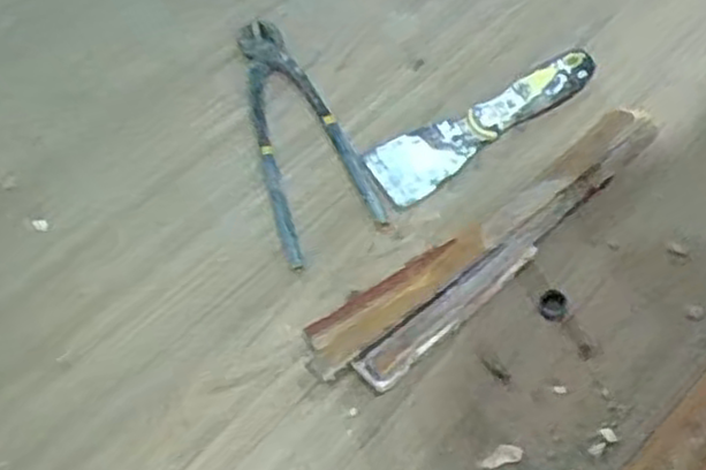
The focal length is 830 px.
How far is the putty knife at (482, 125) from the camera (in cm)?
63.9
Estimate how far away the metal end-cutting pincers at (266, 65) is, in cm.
63.8
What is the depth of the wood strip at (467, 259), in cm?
58.2
